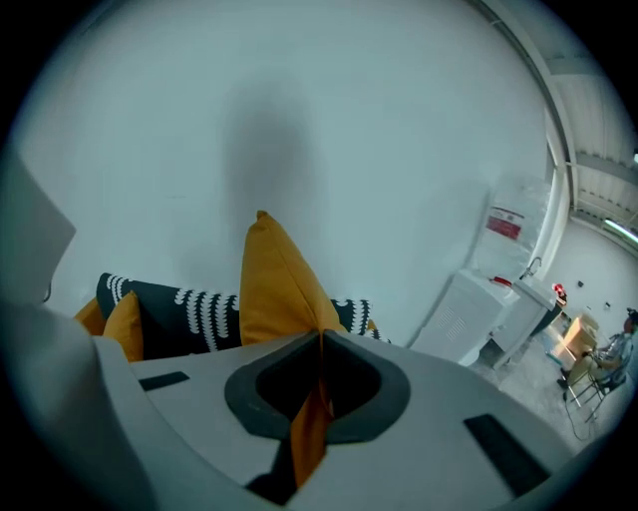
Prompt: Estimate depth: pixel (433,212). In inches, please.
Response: About 18.5 inches

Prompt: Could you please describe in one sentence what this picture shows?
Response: A wide-angle view shows a gripper holding a mustard-yellow cushion in front of a pale wall, with other cushions behind it and a room with a seated person off to the right.

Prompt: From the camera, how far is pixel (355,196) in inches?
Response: About 16.9 inches

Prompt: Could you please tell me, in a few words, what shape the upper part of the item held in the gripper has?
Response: Roughly triangular, with a pointed top.

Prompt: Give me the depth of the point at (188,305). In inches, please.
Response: About 18.3 inches

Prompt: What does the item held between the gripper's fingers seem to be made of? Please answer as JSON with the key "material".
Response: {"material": "fabric"}

